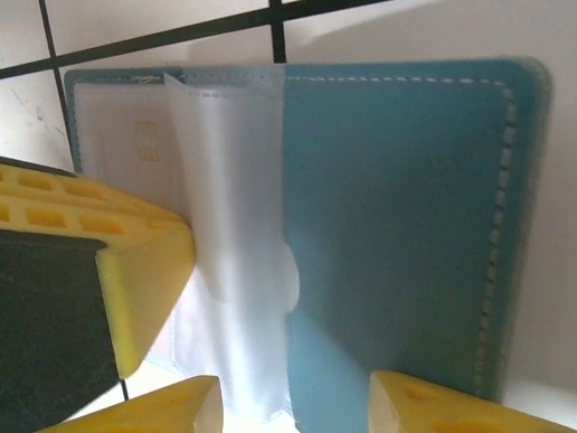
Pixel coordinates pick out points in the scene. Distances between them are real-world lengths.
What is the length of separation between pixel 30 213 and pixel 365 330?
80mm

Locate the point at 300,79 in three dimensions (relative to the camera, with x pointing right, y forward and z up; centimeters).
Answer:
(0.3, 10.3, 3.1)

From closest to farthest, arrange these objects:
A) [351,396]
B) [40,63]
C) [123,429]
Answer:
[123,429]
[351,396]
[40,63]

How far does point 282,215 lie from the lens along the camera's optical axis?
0.12m

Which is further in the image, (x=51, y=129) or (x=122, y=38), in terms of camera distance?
(x=51, y=129)

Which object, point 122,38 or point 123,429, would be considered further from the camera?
point 122,38

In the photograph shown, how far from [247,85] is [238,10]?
2.2 cm

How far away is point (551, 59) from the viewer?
0.269 feet

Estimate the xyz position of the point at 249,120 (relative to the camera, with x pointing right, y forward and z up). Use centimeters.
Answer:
(-0.9, 10.6, 2.3)

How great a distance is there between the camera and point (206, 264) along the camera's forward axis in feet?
0.40

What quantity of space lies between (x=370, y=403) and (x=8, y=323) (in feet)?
0.24

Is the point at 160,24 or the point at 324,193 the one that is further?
the point at 160,24

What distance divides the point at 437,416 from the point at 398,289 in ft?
0.10

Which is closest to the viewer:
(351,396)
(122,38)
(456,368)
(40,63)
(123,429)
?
(123,429)

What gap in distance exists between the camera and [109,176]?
14.9 cm

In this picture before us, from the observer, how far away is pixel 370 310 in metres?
0.10

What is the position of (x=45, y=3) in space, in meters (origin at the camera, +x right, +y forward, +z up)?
(-0.087, 0.158, 0.076)

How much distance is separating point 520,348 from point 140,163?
114mm

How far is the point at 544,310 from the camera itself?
9.3 centimetres

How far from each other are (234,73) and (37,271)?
2.75 inches

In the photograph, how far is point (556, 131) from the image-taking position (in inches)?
3.32

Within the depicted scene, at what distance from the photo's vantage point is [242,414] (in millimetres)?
132

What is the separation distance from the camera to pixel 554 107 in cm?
8.4
